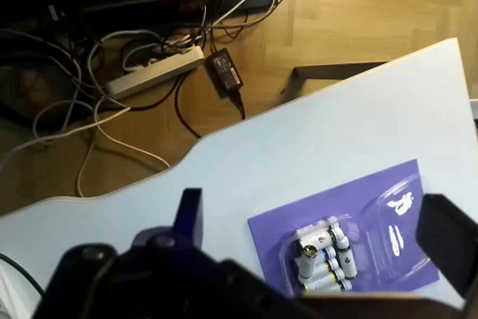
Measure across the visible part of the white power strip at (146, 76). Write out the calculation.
Real size: about 30.6 cm
Edges: (109, 92), (202, 53)
Size in the image = sqrt((202 - 109)^2 + (92 - 53)^2) = 101 px
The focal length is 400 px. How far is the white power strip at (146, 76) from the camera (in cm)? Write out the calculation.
Distance from the camera = focal length * real size / size in the image = 400 * 30.6 / 101 = 121.2 cm
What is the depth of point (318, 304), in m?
0.094
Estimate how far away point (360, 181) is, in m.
0.712
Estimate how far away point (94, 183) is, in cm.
133.1
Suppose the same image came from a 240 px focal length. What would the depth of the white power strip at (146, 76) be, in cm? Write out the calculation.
Distance from the camera = focal length * real size / size in the image = 240 * 30.6 / 101 = 72.7 cm
